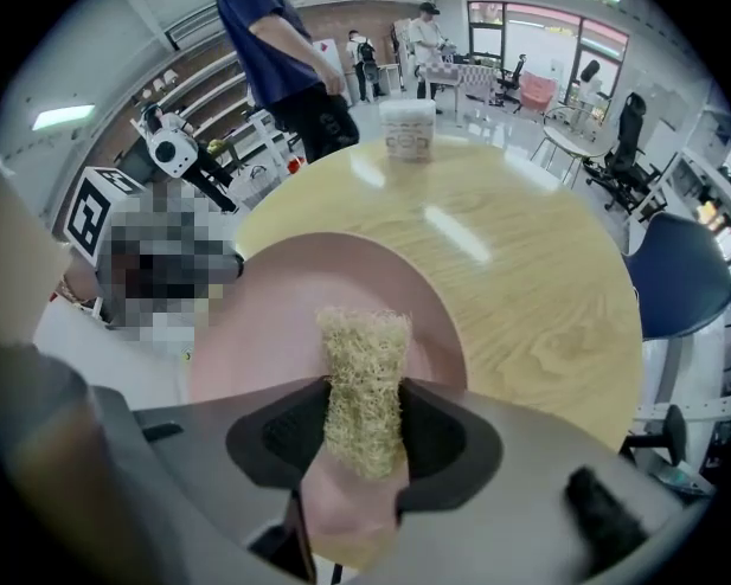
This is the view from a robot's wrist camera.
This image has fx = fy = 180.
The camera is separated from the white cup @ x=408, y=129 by 17 cm.
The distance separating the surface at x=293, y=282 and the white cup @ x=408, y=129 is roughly 23 cm.
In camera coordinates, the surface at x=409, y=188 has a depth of 20 cm.
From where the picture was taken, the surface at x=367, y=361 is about 10 cm away.
